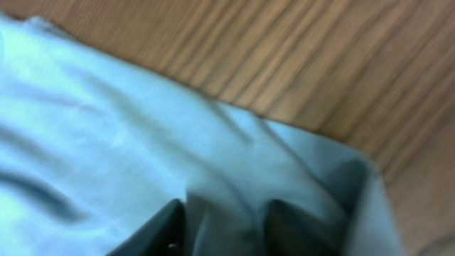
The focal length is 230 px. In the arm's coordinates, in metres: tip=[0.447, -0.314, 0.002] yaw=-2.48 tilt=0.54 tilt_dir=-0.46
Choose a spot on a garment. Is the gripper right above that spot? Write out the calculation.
Garment: at (119, 144)
Spot straight below the gripper: (225, 210)
Gap right in the picture ≈ -0.051 m
Gap up in the picture ≈ 0.027 m
Picture right, in the arm's axes = (cos(yaw), sin(yaw)) = (cos(-2.48), sin(-2.48)) = (-0.789, -0.614)
Picture up, in the arm's axes = (-sin(yaw), cos(yaw)) = (0.614, -0.789)
Move = gap right × picture right + gap up × picture up = -0.051 × (-0.789, -0.614) + 0.027 × (0.614, -0.789) = (0.057, 0.010) m
Goal = tip + move = (0.447, -0.314) + (0.057, 0.010) = (0.504, -0.304) m
Length of the move = √(0.057² + 0.010²) = 0.058 m
Lined up (within 0.02 m)? 0.058 ≥ 0.02, so no
